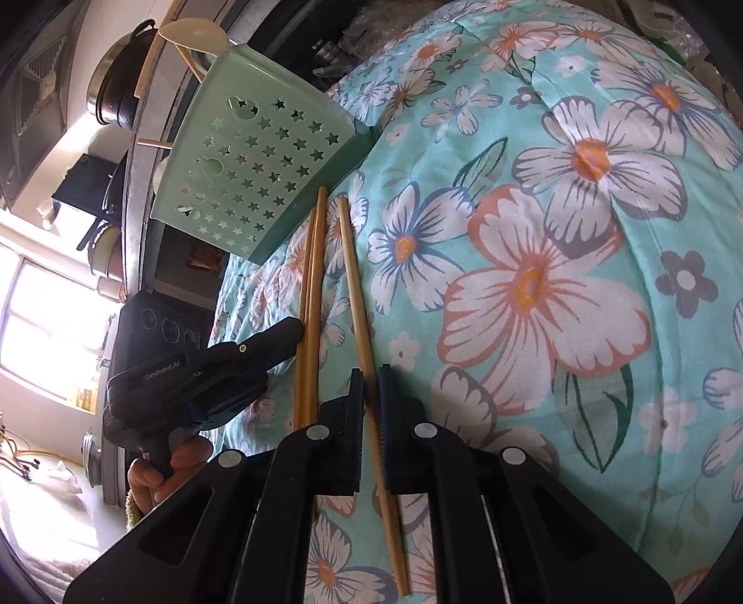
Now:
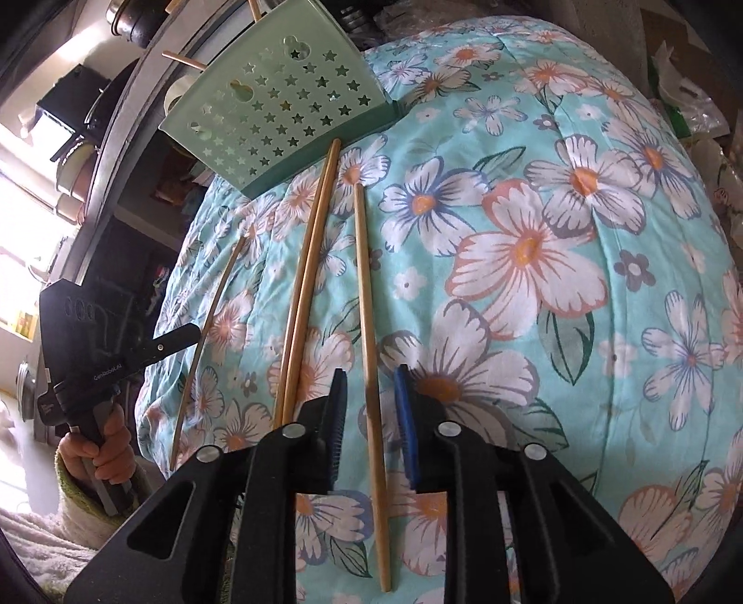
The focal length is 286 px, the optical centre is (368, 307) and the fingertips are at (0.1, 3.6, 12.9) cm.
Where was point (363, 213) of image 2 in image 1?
[355, 268]
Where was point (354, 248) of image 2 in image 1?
[350, 312]
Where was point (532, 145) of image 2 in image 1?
[514, 132]
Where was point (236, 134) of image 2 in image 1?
[223, 207]
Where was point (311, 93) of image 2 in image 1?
[277, 148]
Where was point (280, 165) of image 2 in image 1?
[276, 226]
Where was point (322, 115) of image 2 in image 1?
[297, 167]
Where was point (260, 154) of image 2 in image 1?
[252, 221]
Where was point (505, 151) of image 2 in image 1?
[485, 151]
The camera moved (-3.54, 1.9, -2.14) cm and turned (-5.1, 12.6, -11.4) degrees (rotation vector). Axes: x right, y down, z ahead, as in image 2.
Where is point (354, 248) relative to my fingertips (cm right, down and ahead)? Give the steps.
Match in image 1: (350, 312)
Lens distortion: small
With the camera's turn undone = (350, 312) rotated by (5.1, -12.6, 11.4) degrees = (287, 276)
Parallax in x = 287 - 354 = -67 px
Pixels from centre = 287 - 368 = -81 px
Depth = (focal length · move right - pixels from centre · move ahead) / parallax = (286 · (-3.54) - (-81) · (-2.14)) / (-67) = (-1012.44 - 173.34) / (-67) = -1185.78 / (-67) = 17.7 cm
Right of the camera = (x - centre x) · depth / focal length = (354 - 368) · 17.7 / 286 = -0.9 cm
Down from the camera = (y - centre y) · depth / focal length = (248 - 307) · 17.7 / 286 = -3.7 cm
From the fingertips = (right, down, depth) - fingertips = (-0.9, -3.7, 17.7) - (0.1, 3.6, 12.9) = (-1.0, -7.3, 4.8) cm
Would the fingertips close on that exact spot? no
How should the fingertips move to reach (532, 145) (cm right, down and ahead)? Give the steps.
Match in image 1: (514, 132)
Lens distortion: too large to triangulate
Estimated depth ≈ 11.9 cm
Right of the camera ≈ 9.0 cm
Down from the camera ≈ -8.9 cm
From the fingertips = (right, down, depth) - fingertips = (9.0, -8.9, 11.9) - (0.1, 3.6, 12.9) = (8.9, -12.5, -1.0) cm
Would the fingertips close on that exact spot? no
